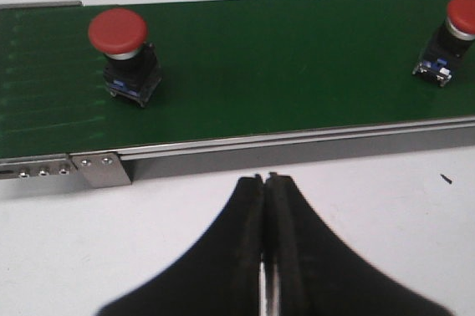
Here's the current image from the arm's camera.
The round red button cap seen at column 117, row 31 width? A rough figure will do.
38 mm
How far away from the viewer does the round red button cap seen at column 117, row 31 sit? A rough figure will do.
281 mm
